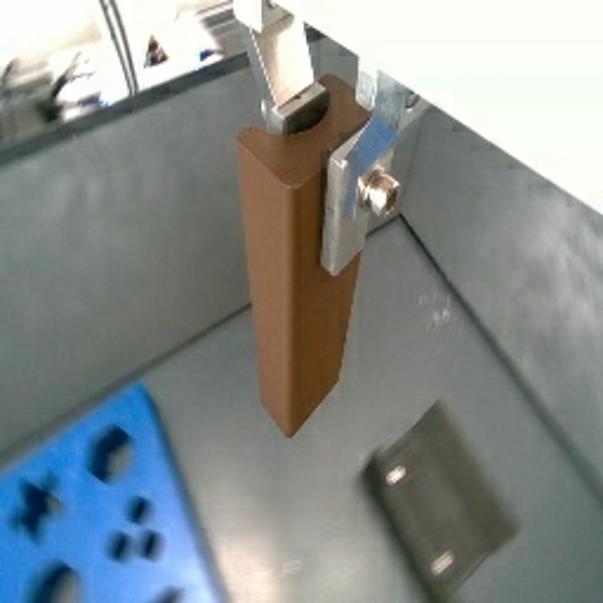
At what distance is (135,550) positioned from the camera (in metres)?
0.330

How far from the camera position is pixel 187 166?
432mm

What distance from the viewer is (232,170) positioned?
1.487 ft

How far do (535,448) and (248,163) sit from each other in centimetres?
45.6

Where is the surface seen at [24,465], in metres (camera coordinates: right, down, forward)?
(-0.264, 0.118, 0.357)

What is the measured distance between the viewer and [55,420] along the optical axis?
41.9 cm

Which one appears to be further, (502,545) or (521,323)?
(521,323)

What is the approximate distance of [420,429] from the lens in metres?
0.423

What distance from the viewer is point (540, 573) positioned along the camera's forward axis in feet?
1.233

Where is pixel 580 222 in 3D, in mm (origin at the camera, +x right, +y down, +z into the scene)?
(332, -71, 423)

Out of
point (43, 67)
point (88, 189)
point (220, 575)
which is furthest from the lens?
point (43, 67)

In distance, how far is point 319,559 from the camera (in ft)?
1.235

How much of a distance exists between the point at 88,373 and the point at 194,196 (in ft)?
0.650

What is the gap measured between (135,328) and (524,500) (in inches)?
18.44

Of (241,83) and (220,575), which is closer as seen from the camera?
(220,575)

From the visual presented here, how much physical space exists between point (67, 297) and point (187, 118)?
0.202 meters

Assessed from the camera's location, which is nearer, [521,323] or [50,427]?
[50,427]

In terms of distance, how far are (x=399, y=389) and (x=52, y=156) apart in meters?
0.433

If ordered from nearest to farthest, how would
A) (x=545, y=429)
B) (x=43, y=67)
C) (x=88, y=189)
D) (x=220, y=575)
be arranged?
1. (x=220, y=575)
2. (x=88, y=189)
3. (x=545, y=429)
4. (x=43, y=67)

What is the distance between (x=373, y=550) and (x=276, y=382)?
0.257m

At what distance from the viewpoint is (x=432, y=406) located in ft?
1.360

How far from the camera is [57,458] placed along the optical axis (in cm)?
36.0

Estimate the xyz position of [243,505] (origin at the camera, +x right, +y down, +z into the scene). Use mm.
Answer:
(-54, 163, 396)
